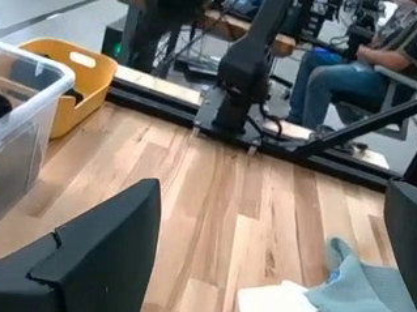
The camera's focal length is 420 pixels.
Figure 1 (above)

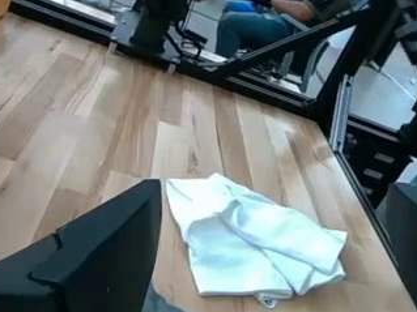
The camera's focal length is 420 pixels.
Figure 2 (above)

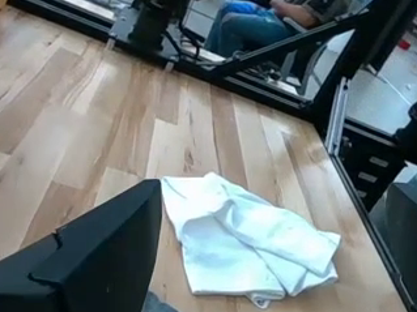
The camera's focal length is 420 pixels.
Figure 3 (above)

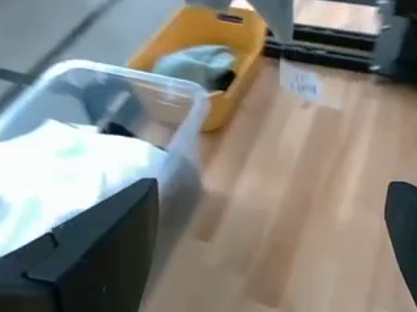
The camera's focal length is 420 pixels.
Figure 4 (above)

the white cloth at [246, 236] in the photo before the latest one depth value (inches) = 16.8
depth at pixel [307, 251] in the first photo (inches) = 23.0
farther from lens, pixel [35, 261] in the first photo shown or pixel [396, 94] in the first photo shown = pixel [396, 94] in the first photo shown
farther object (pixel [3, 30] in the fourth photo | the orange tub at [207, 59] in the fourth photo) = pixel [3, 30] in the fourth photo
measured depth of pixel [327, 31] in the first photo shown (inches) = 86.6
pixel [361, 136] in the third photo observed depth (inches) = 34.6
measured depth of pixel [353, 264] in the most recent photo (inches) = 17.2
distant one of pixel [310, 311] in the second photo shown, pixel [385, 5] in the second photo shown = pixel [385, 5] in the second photo shown
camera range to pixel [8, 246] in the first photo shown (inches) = 17.8
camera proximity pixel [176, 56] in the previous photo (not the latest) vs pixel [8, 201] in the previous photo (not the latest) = pixel [8, 201] in the previous photo (not the latest)
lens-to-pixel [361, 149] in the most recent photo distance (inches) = 21.0
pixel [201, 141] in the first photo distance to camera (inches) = 30.4
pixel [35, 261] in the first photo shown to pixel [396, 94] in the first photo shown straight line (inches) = 86.5
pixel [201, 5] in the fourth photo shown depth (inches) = 14.0
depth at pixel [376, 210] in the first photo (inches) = 29.1
